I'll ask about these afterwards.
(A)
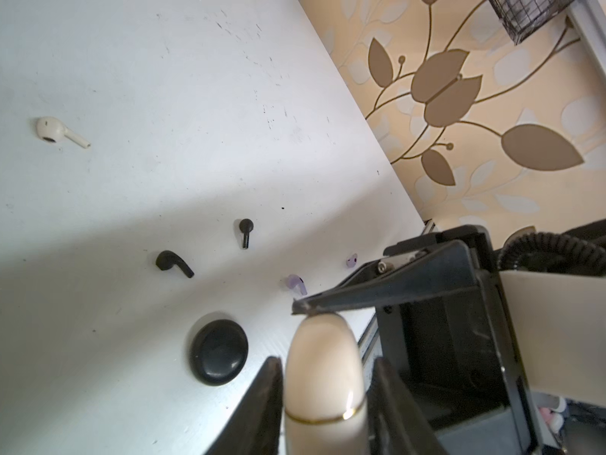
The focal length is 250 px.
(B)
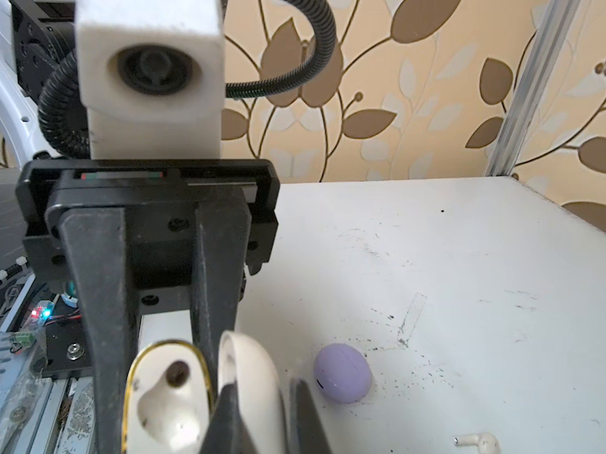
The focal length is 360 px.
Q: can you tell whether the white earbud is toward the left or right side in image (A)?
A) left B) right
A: A) left
